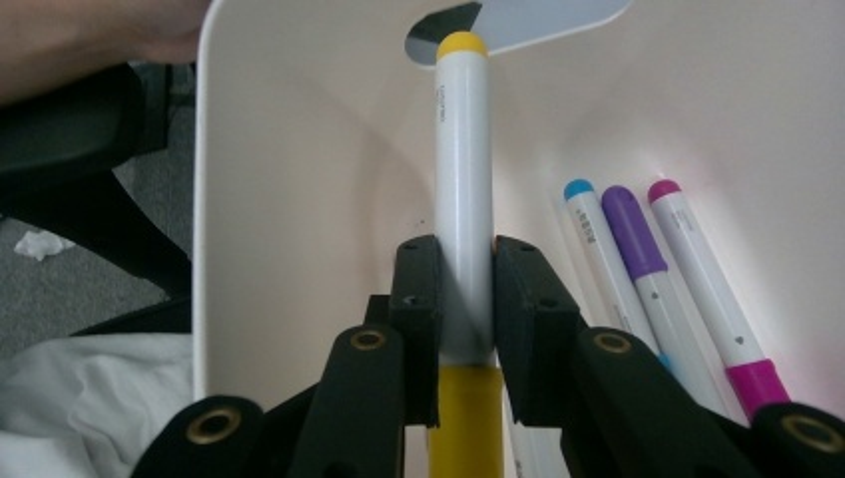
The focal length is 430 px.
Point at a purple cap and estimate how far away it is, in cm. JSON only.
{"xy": [626, 220], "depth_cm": 20.3}
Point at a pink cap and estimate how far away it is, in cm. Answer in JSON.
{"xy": [664, 186], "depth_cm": 20.9}
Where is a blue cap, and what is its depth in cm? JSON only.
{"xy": [578, 186], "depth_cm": 21.5}
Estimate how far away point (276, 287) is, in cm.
10.8
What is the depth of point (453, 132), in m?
0.124
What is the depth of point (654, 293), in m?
0.190
